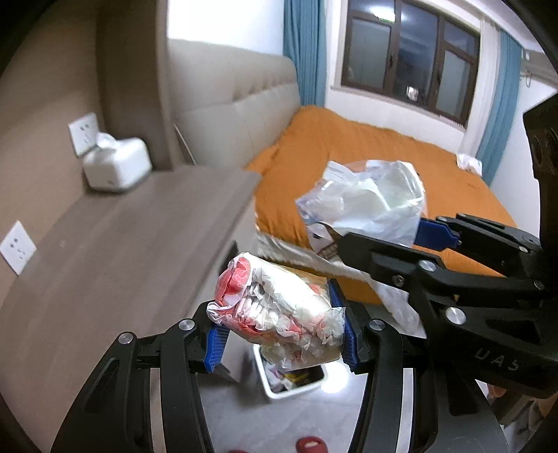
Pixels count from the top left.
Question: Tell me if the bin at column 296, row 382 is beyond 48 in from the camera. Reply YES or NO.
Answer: NO

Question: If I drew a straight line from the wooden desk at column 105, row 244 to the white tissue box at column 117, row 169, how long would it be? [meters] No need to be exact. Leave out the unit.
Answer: 0.16

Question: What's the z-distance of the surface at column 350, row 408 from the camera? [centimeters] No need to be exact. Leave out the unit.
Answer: 66

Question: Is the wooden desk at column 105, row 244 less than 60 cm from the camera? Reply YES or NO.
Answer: YES

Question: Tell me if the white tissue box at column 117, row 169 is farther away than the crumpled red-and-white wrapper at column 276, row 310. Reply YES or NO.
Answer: YES

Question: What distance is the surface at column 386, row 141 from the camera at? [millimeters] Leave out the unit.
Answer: 1486

